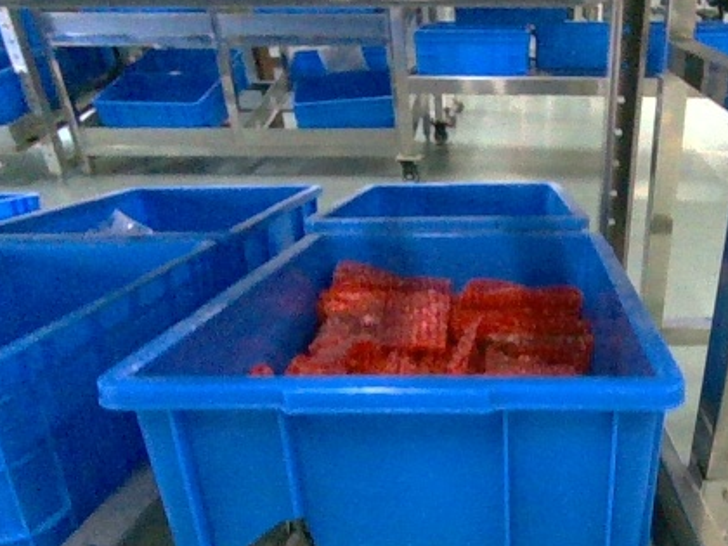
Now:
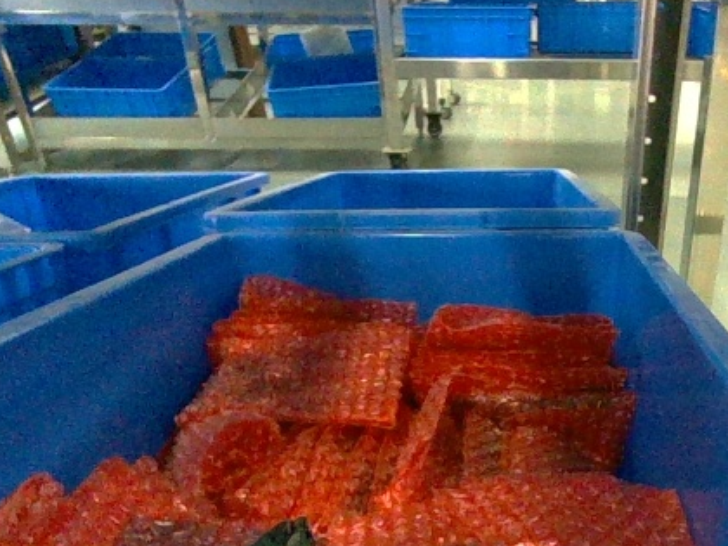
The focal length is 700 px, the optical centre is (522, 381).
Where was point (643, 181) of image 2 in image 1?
[613, 193]
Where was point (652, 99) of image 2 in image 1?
[618, 132]
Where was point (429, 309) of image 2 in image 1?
[459, 284]
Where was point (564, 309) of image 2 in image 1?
[549, 283]
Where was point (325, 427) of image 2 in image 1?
[402, 350]
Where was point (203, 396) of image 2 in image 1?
[323, 334]
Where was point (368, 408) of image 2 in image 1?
[428, 339]
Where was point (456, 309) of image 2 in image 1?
[479, 282]
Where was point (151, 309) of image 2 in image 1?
[292, 280]
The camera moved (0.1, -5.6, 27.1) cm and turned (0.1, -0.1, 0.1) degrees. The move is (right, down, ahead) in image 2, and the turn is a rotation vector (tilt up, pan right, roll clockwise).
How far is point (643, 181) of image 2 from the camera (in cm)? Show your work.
Match in image 1: (613, 193)
Lens distortion: small
Corrected for the turn = (613, 193) rotated by (-0.1, 0.1, -0.1) degrees = (614, 194)
Disparity in x = 614 - 643 = -29 px
Pixels from centre = 614 - 522 = 92 px
Depth = (focal length * move right - pixels from centre * move ahead) / disparity = (700 * 0.1 - 92 * 27.1) / (-29) = (70 - 2493.2) / (-29) = -2423.2 / (-29) = 83.6 cm
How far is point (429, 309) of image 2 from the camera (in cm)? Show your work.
Match in image 1: (459, 284)
Lens distortion: small
Corrected for the turn = (459, 284) rotated by (-0.1, 0.1, -0.1) degrees = (460, 285)
Disparity in x = 460 - 429 = 31 px
Pixels from centre = 460 - 522 = -62 px
Depth = (focal length * move right - pixels from centre * move ahead) / disparity = (700 * 0.1 - (-62) * 27.1) / 31 = (70 - (-1680.2)) / 31 = 1750.2 / 31 = 56.5 cm
